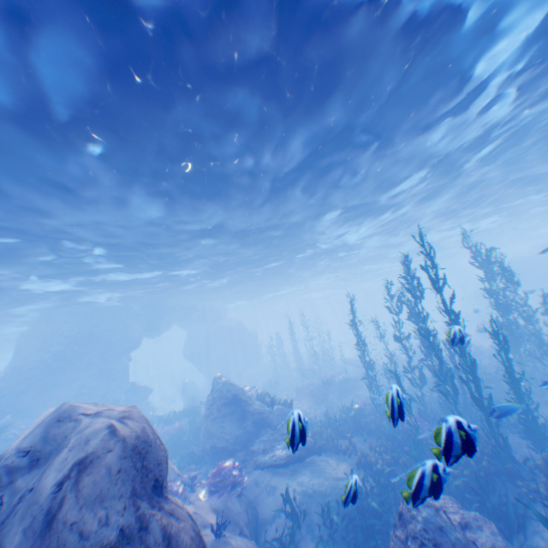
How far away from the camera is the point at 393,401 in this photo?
4.13 meters

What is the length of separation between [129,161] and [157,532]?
9.63 m

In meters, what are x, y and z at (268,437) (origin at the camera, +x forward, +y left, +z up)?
(12.93, 0.26, -7.70)

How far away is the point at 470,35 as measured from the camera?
24.7ft

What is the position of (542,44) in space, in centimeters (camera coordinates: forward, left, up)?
(836, -819, 701)

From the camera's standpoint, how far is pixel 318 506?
29.9ft

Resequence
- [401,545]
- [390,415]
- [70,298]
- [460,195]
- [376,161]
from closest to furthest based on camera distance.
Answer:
[390,415], [401,545], [376,161], [460,195], [70,298]

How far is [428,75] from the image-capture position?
336 inches

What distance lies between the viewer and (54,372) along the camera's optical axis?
22.6m

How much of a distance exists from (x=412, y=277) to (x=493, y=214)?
22849 millimetres

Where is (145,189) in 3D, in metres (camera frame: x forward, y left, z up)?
(10.77, 5.07, 3.32)

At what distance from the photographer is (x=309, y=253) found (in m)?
25.2

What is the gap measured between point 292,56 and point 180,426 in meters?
22.1

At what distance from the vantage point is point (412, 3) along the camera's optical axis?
6.39m

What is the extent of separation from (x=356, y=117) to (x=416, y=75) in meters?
2.00

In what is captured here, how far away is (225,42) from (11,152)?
6794mm

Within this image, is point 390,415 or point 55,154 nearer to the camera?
point 390,415

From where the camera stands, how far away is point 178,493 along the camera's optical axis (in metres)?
9.20

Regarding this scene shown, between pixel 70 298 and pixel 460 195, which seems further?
pixel 70 298

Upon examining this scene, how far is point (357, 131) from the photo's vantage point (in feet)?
33.8

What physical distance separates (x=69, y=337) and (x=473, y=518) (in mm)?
27881

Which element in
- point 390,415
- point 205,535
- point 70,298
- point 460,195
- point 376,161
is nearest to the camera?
point 390,415

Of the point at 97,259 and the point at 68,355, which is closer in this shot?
the point at 97,259
